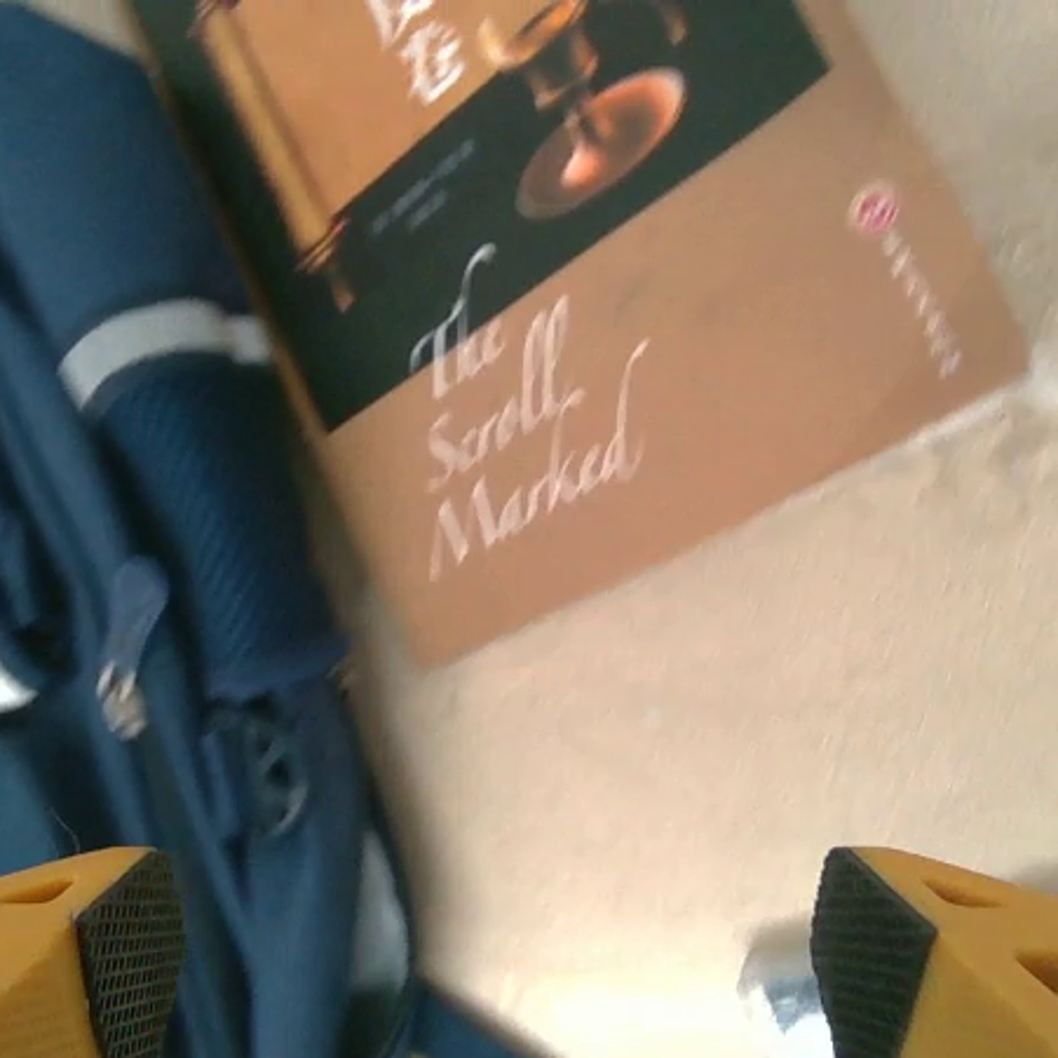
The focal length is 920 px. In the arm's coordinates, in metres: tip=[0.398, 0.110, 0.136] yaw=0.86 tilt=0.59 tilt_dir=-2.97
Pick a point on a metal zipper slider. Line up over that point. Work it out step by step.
Metal zipper slider: pixel (137, 592)
Where the gripper would land: (755, 678)
Offset right in the image ≈ -0.128 m
Offset up in the image ≈ 0.018 m
Image right, in the arm's axes = (cos(yaw), sin(yaw)) = (cos(0.86), sin(0.86)) = (0.652, 0.758)
Image up, in the arm's axes = (-sin(yaw), cos(yaw)) = (-0.758, 0.652)
Move = offset right * image right + offset up * image up = -0.128 * (0.652, 0.758) + 0.018 * (-0.758, 0.652) = (-0.097, -0.085) m
New position = tip + move = (0.398, 0.110) + (-0.097, -0.085) = (0.301, 0.025) m
Length of the move = sqrt((-0.097)^2 + (-0.085)^2) = 0.129 m
Lined up before moving (within 0.02 m)? 0.129 >= 0.02, so no
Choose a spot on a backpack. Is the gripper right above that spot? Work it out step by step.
Backpack: pixel (43, 634)
Where the gripper would land: (755, 678)
Offset right in the image ≈ -0.168 m
Offset up in the image ≈ 0.005 m
Image right, in the arm's axes = (cos(yaw), sin(yaw)) = (cos(0.86), sin(0.86)) = (0.652, 0.758)
Image up, in the arm's axes = (-sin(yaw), cos(yaw)) = (-0.758, 0.652)
Move = offset right * image right + offset up * image up = -0.168 * (0.652, 0.758) + 0.005 * (-0.758, 0.652) = (-0.113, -0.124) m
New position = tip + move = (0.398, 0.110) + (-0.113, -0.124) = (0.285, -0.014) m
Length of the move = sqrt((-0.113)^2 + (-0.124)^2) = 0.168 m
Lined up (within 0.02 m)? 0.168 >= 0.02, so no
